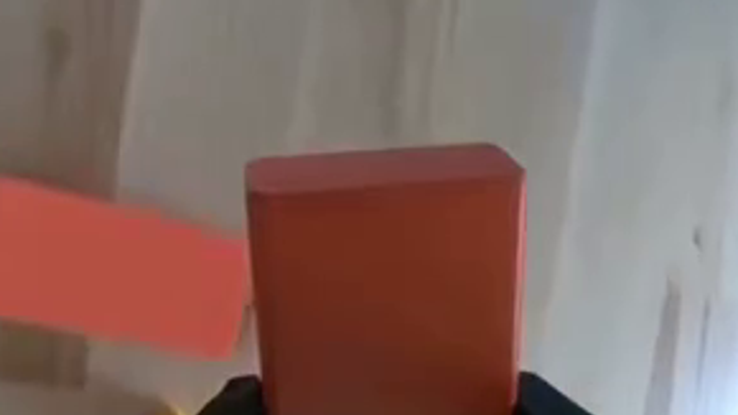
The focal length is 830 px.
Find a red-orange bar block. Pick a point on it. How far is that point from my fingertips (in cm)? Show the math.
Where the fingertips would meet: at (378, 412), depth ≈ 10.9 cm
Red-orange bar block: at (388, 230), depth ≈ 8.5 cm
Ahead = object depth - fingertip depth = 8.5 - 10.9 = -2.4 cm
Right of the fingertips ≈ -0.1 cm
Down from the fingertips ≈ -2.3 cm
Total distance = √(ahead² + right² + down²) = √((-2.4)² + (-0.1)² + (-2.3)²) = 3.3 cm
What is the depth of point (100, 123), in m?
0.205
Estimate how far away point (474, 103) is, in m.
0.240
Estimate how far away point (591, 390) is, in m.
0.263
